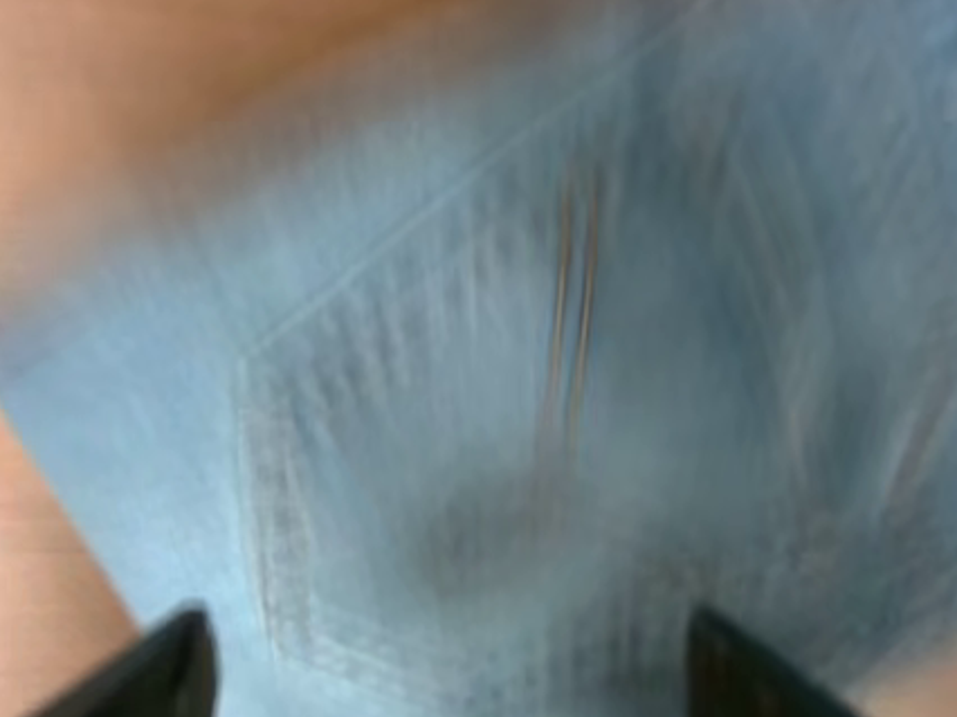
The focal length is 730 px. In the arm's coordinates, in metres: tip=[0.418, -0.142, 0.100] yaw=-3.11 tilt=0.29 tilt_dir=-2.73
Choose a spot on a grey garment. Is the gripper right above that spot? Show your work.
Grey garment: pixel (630, 318)
Going straight down, the gripper lands at: (345, 376)
Error right in the picture ≈ 0.083 m
Error up in the picture ≈ 0.010 m
Picture right, in the arm's axes = (cos(yaw), sin(yaw)) = (cos(-3.11), sin(-3.11)) = (-1.000, -0.032)
Picture up, in the arm's axes = (-sin(yaw), cos(yaw)) = (0.032, -1.000)
Move = error right × picture right + error up × picture up = 0.083 × (-1.000, -0.032) + 0.010 × (0.032, -1.000) = (-0.083, -0.013) m
Goal = tip + move = (0.418, -0.142) + (-0.083, -0.013) = (0.335, -0.155) m
Length of the move = √((-0.083)² + (-0.013)²) = 0.084 m
Lined up (within 0.02 m)? 0.084 ≥ 0.02, so no
